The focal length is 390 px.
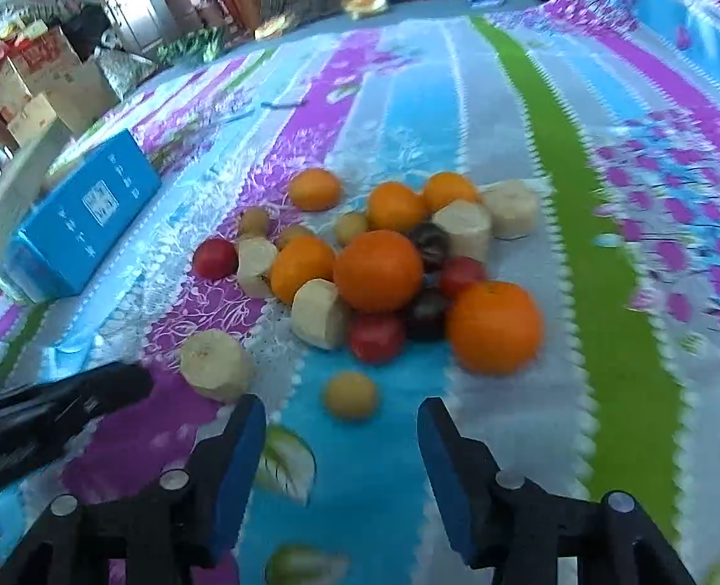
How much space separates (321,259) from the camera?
0.210m

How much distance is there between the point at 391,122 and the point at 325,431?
0.953ft

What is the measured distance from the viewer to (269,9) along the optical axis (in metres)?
1.455

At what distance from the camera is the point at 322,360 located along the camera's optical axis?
0.626ft

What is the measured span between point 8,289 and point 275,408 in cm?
36.8

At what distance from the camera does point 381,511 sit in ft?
0.431

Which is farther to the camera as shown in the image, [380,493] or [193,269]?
[193,269]

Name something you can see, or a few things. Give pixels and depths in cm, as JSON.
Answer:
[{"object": "striped bedspread", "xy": [564, 151], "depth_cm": 25.2}, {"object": "small yellow fruit", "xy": [350, 394], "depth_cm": 16.0}, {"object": "blue box", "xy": [85, 215], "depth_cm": 29.1}]

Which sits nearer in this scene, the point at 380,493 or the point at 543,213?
the point at 380,493

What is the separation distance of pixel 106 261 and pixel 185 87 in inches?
24.73

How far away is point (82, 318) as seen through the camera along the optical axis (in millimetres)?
256

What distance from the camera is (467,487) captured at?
0.074 metres

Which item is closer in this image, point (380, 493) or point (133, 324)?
point (380, 493)

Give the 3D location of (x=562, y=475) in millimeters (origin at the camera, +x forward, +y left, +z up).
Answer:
(119, -77, -67)

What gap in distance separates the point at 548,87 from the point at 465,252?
272mm

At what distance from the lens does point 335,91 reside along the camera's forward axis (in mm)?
434

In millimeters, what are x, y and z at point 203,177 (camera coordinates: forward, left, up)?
(360, 157, 118)

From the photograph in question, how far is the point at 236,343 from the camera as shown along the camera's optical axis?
182 millimetres
